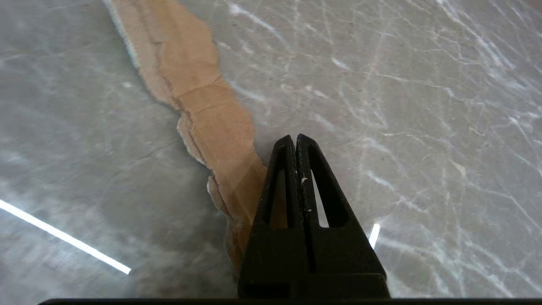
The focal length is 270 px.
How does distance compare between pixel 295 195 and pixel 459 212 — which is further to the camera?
pixel 459 212

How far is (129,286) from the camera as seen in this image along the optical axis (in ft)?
0.291

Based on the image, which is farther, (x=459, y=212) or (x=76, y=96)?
(x=459, y=212)

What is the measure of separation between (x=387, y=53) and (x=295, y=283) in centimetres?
14.7

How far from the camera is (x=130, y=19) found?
0.388 ft

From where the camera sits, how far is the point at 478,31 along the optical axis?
0.198m

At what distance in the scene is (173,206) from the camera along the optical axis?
10.0 centimetres

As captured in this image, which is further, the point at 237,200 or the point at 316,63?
the point at 316,63

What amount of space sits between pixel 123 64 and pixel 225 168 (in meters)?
0.060

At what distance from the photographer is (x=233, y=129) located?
11.5 centimetres

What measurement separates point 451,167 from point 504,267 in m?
0.056

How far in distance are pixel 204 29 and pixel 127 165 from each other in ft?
0.236

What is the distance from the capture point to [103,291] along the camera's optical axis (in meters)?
0.086

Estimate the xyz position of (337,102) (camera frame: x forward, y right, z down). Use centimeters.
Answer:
(13.8, 3.3, -2.6)

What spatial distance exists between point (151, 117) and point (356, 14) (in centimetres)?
13.2

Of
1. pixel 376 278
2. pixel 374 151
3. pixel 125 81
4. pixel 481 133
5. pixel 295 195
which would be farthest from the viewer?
pixel 481 133

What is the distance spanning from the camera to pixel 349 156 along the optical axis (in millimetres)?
130

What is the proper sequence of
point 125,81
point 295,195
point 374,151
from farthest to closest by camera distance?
point 374,151 > point 125,81 > point 295,195

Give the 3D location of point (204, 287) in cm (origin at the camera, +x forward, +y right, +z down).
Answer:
(9.6, -2.4, 4.7)

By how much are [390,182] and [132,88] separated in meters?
0.123

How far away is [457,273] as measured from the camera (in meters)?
0.129

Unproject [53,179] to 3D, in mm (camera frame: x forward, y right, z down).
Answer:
(91, -74, 9)

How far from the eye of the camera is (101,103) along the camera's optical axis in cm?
10.4
